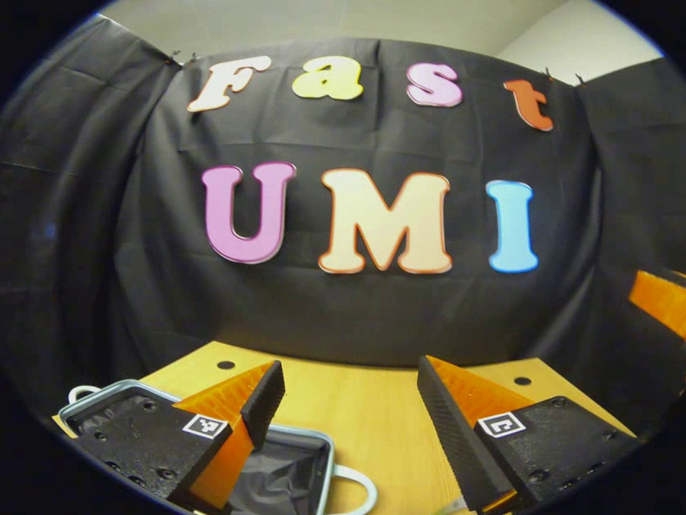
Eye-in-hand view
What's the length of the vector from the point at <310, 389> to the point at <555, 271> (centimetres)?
80.0

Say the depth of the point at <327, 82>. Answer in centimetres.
62.8

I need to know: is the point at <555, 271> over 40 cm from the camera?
yes

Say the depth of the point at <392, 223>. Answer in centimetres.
64.7

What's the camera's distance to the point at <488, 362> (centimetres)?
66.0

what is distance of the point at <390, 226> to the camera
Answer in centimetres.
64.8

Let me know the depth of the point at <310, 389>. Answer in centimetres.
57.0

